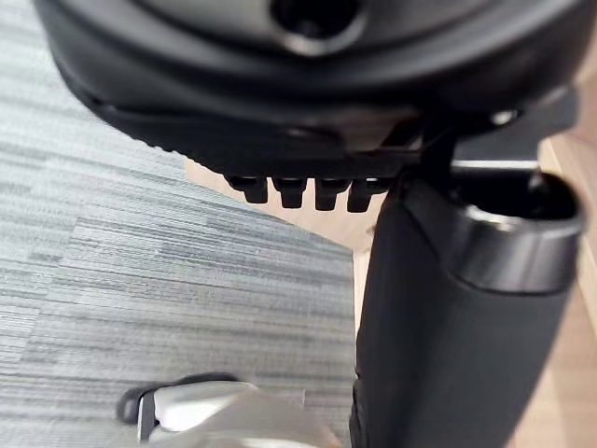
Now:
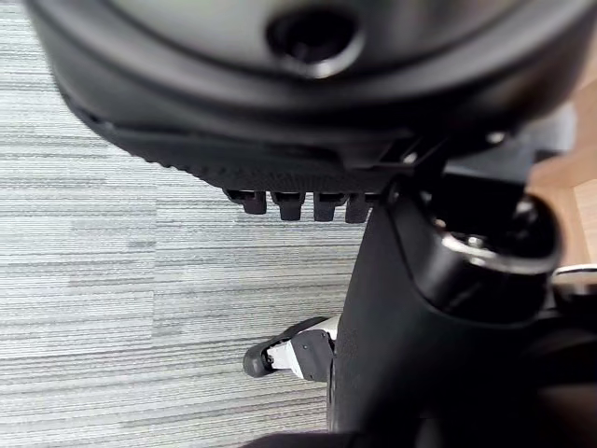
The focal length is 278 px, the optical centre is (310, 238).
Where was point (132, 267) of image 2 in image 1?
[26, 279]
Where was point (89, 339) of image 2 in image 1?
out of view
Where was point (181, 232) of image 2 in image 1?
[94, 253]
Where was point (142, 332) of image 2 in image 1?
[10, 354]
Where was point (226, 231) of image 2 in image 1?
[145, 260]
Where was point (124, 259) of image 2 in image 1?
[20, 269]
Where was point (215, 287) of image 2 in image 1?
[114, 317]
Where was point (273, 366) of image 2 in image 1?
[154, 417]
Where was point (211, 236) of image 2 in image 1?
[126, 262]
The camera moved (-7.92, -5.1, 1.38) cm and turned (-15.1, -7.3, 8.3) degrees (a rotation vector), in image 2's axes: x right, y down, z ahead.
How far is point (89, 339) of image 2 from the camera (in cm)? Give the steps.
In image 1: out of view, so can't triangulate
Estimated depth ≈ 47.9 cm
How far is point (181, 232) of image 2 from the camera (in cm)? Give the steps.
In image 1: (94, 253)
Lens distortion: small
With the camera's turn undone = (94, 253) rotated by (15.1, 7.3, -8.3) degrees = (144, 207)
Disparity in x = 144 − 181 = -37 px
Pixels from centre = 144 − 310 = -166 px
Depth = (focal length × move right − pixels from centre × move ahead) ÷ disparity = (278 × (-7.92) − (-166) × 1.38) ÷ (-37) = (-2201.76 − (-229.08)) ÷ (-37) = -1972.68 ÷ (-37) = 53.3 cm
